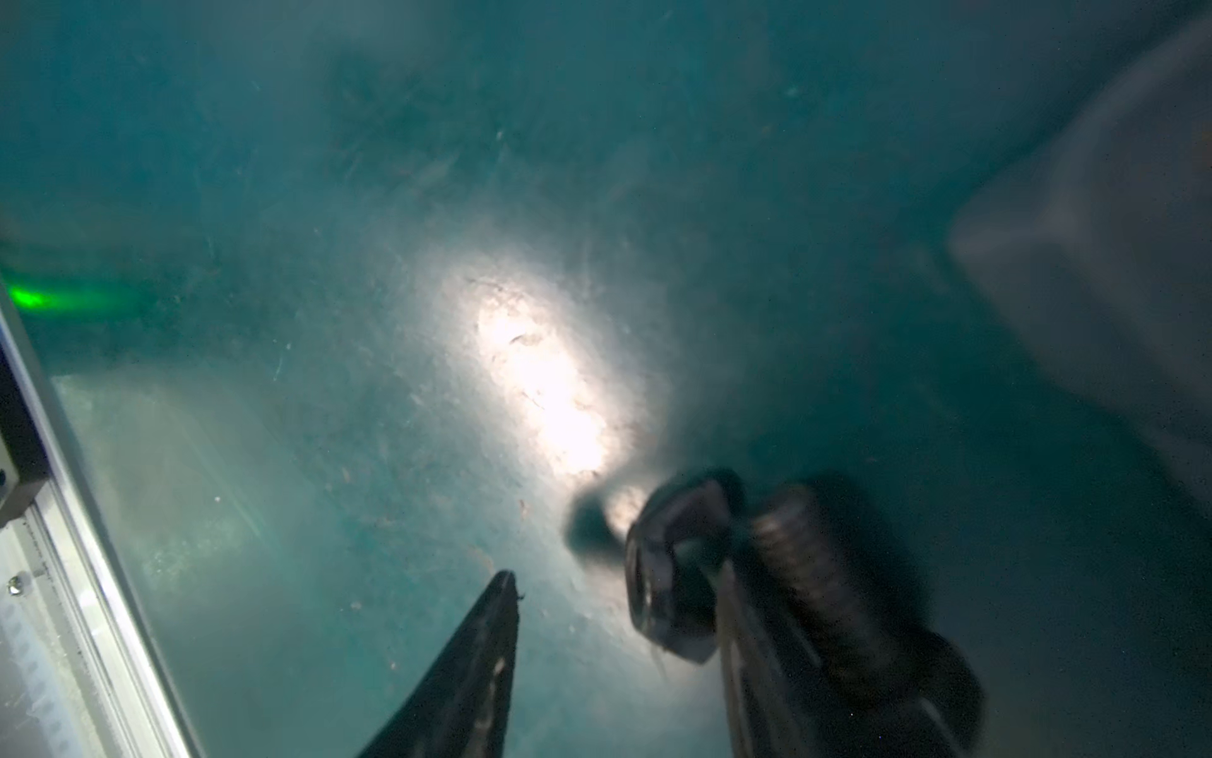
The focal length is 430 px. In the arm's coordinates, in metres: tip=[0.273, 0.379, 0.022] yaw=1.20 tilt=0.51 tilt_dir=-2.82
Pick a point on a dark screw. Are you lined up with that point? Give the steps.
Dark screw: at (815, 576)
Where the gripper would land: (628, 605)
Error right in the picture ~ 0.037 m
Error up in the picture ~ 0.018 m
Picture right, in the arm's axes = (cos(yaw), sin(yaw)) = (cos(1.20), sin(1.20)) = (0.362, 0.932)
Picture up, in the arm's axes = (-sin(yaw), cos(yaw)) = (-0.932, 0.362)
Move = error right * picture right + error up * picture up = 0.037 * (0.362, 0.932) + 0.018 * (-0.932, 0.362) = (-0.003, 0.041) m
Target = tip + move = (0.273, 0.379) + (-0.003, 0.041) = (0.270, 0.420) m
Distance to move = sqrt((-0.003)**2 + 0.041**2) = 0.041 m
Lined up (within 0.02 m)? 0.041 >= 0.02, so no
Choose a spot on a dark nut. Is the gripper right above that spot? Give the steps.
Dark nut: at (670, 585)
Where the gripper would land: (628, 605)
Error right in the picture ~ 0.010 m
Error up in the picture ~ 0.007 m
Picture right, in the arm's axes = (cos(yaw), sin(yaw)) = (cos(1.20), sin(1.20)) = (0.362, 0.932)
Picture up, in the arm's axes = (-sin(yaw), cos(yaw)) = (-0.932, 0.362)
Move = error right * picture right + error up * picture up = 0.010 * (0.362, 0.932) + 0.007 * (-0.932, 0.362) = (-0.003, 0.012) m
Target = tip + move = (0.273, 0.379) + (-0.003, 0.012) = (0.270, 0.391) m
Distance to move = sqrt((-0.003)**2 + 0.012**2) = 0.012 m
Lined up (within 0.02 m)? 0.012 < 0.02, so yes
